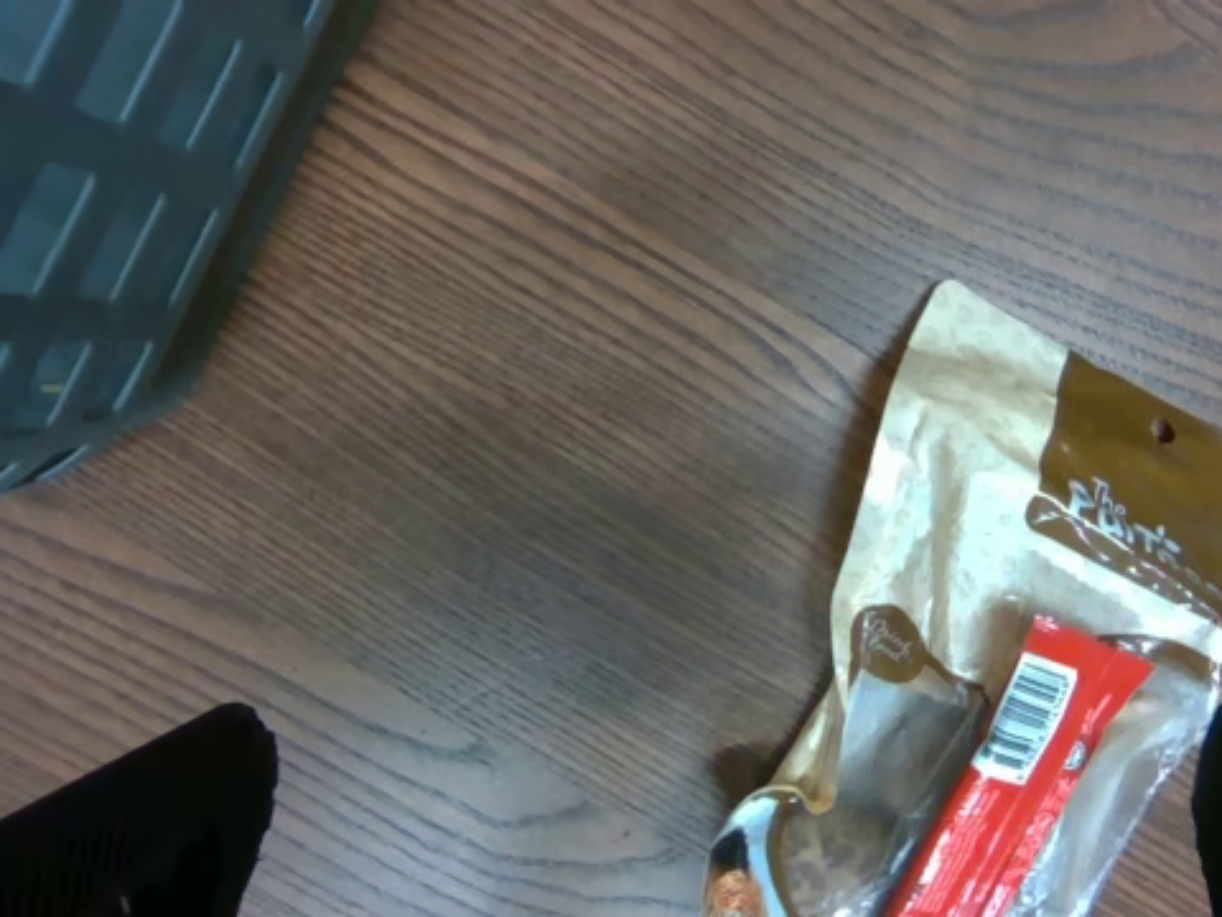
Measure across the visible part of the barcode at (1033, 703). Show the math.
Real span ≈ 3.3 cm
Opposite edges: (1000, 779), (1053, 660)
Span in pixels = √((1053 - 1000)² + (779 - 660)²) = 130 px
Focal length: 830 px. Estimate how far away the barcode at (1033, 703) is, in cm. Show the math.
Depth = focal length · real span / span in pixels = 830 · 3.3 / 130 = 21.1 cm
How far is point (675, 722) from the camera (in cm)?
25.6
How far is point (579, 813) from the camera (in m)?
0.260
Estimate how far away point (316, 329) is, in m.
0.247
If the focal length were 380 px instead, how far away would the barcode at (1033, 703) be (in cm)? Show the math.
Depth = focal length · real span / span in pixels = 380 · 3.3 / 130 = 9.6 cm
